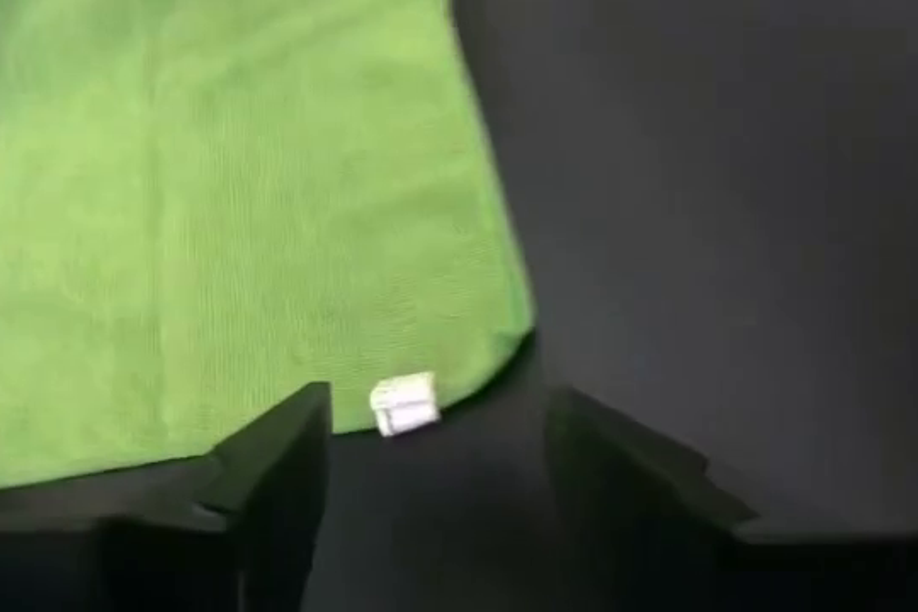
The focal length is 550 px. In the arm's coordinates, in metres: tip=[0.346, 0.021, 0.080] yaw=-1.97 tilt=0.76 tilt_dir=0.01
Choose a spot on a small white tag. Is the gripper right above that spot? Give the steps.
Small white tag: at (403, 405)
Spot straight below the gripper: (513, 439)
Error right in the picture ≈ -0.038 m
Error up in the picture ≈ 0.013 m
Picture right, in the arm's axes = (cos(yaw), sin(yaw)) = (cos(-1.97), sin(-1.97)) = (-0.389, -0.921)
Picture up, in the arm's axes = (-sin(yaw), cos(yaw)) = (0.921, -0.389)
Move = error right × picture right + error up × picture up = -0.038 × (-0.389, -0.921) + 0.013 × (0.921, -0.389) = (0.027, 0.030) m
Target = tip + move = (0.346, 0.021) + (0.027, 0.030) = (0.373, 0.051) m
Length of the move = √(0.027² + 0.030²) = 0.040 m
Lined up (within 0.02 m)? 0.040 ≥ 0.02, so no
